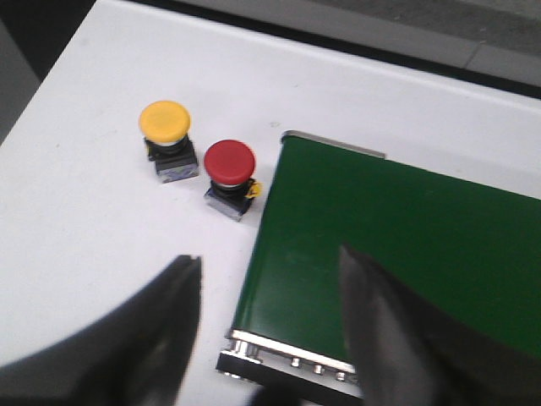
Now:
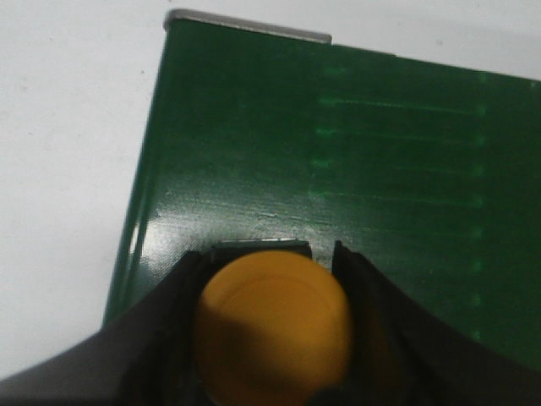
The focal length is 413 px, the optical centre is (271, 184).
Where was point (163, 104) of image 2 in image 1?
[278, 185]
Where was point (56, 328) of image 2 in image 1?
hidden
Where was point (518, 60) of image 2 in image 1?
[518, 188]
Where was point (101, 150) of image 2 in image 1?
[218, 216]
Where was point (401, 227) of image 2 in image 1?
[430, 280]
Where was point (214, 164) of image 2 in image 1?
[308, 224]
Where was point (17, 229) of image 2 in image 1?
[154, 263]
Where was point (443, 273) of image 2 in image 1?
[460, 315]
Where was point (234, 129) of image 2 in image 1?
[322, 204]
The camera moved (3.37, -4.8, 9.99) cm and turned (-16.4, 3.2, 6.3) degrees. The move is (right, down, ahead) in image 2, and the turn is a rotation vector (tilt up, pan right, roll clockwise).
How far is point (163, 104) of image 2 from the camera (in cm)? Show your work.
Same point in image 1: (278, 185)
Lens distortion: small
Corrected for the turn = (278, 185) rotated by (16.4, -3.2, -6.3) degrees = (248, 64)
Shift in x = 248 - 163 = 85 px
Pixels from centre = 248 - 271 = -23 px
Depth = (focal length × move right - pixels from centre × move ahead) / shift = (413 × 3.37 - (-23) × 9.99) / 85 = (1391.81 - (-229.77)) / 85 = 1621.58 / 85 = 19.1 cm
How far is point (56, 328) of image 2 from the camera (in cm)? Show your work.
Same point in image 1: hidden, so can't triangulate
Depth ≈ 23.1 cm
